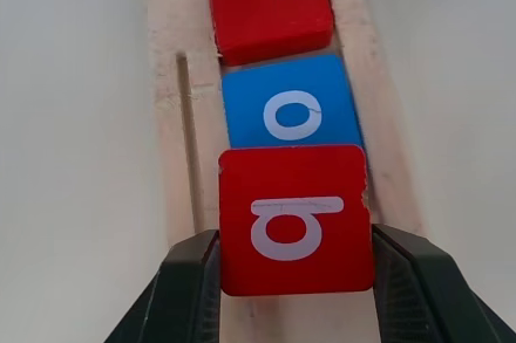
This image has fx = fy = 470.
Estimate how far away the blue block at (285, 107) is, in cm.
11.9
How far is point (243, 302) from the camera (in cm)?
10.8
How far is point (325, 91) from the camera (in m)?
0.116
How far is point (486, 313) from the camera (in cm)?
6.6
